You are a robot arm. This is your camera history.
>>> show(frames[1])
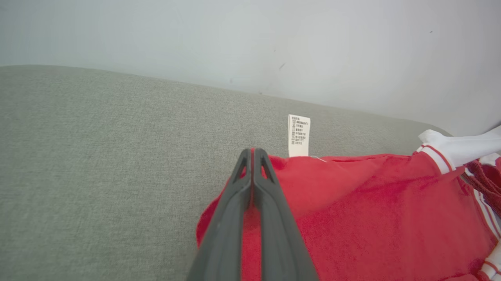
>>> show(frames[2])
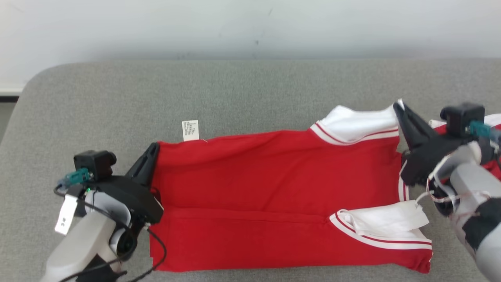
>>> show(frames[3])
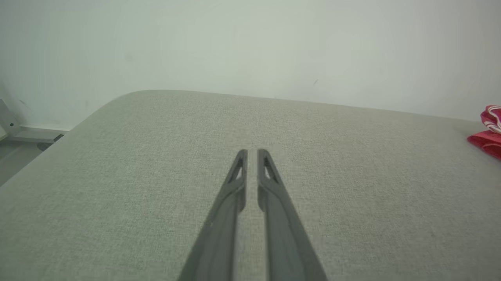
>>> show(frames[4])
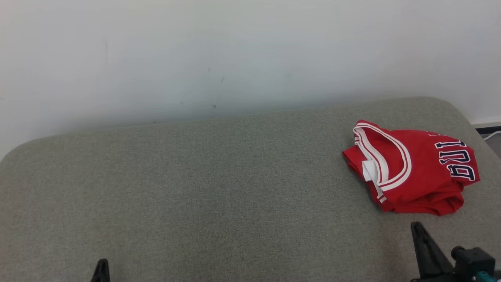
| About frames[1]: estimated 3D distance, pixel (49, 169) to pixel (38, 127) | 57 mm |
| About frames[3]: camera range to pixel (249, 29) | 511 mm |
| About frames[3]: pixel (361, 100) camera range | 621 mm |
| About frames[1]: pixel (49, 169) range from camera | 148 mm |
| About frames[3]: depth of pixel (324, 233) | 177 mm |
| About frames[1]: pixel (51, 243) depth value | 117 mm |
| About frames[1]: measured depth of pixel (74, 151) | 164 mm |
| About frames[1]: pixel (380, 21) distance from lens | 445 mm |
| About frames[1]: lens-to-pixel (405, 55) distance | 526 mm |
